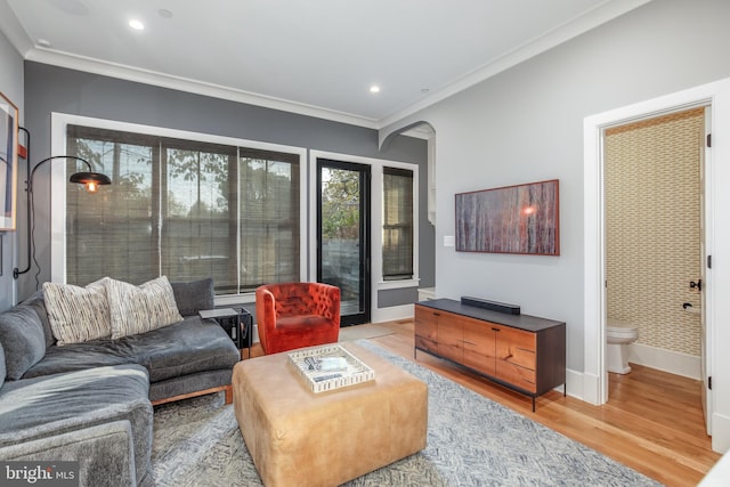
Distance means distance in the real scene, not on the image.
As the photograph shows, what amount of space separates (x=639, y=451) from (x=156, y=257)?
13.5 ft

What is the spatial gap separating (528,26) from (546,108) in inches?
24.9

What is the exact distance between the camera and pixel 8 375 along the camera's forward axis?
1952 millimetres

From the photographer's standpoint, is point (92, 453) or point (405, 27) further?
point (405, 27)

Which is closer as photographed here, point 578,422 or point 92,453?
point 92,453

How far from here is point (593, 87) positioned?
2.60 m

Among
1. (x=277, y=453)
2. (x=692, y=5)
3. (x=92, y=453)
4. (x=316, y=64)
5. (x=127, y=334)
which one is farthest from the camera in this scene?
(x=316, y=64)

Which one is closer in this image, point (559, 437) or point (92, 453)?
point (92, 453)

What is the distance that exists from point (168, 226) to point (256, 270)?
103 centimetres

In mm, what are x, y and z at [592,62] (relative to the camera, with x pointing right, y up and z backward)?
(1670, 1331, -2605)

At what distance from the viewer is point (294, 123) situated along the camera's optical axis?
4363mm

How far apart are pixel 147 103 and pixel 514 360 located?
4071 millimetres

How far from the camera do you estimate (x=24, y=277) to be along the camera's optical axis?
3039 millimetres

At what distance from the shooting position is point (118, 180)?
3.41m

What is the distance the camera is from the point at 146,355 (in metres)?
2.34

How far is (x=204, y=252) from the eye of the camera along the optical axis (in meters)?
3.82

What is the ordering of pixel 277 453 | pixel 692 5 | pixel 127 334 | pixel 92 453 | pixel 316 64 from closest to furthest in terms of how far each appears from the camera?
1. pixel 92 453
2. pixel 277 453
3. pixel 692 5
4. pixel 127 334
5. pixel 316 64

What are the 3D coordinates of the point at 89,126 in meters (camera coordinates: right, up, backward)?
(-2.55, 1.09, -3.28)

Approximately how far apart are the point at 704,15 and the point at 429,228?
148 inches

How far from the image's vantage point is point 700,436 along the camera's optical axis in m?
2.15

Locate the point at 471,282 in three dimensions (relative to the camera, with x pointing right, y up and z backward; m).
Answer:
(1.07, -0.39, -3.57)

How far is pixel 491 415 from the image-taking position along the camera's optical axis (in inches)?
95.7

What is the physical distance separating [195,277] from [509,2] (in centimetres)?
370
